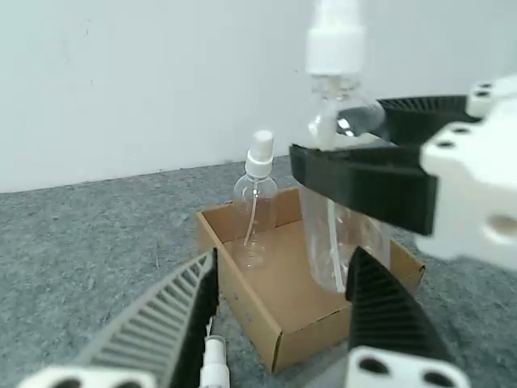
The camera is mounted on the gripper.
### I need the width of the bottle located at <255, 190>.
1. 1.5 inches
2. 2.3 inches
1. 1.5 inches

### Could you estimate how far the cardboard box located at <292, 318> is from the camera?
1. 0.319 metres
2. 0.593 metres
1. 0.319 metres

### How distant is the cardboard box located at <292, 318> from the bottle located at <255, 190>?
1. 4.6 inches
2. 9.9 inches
1. 4.6 inches

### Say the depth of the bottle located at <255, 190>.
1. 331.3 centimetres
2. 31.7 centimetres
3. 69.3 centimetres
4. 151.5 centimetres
2. 31.7 centimetres

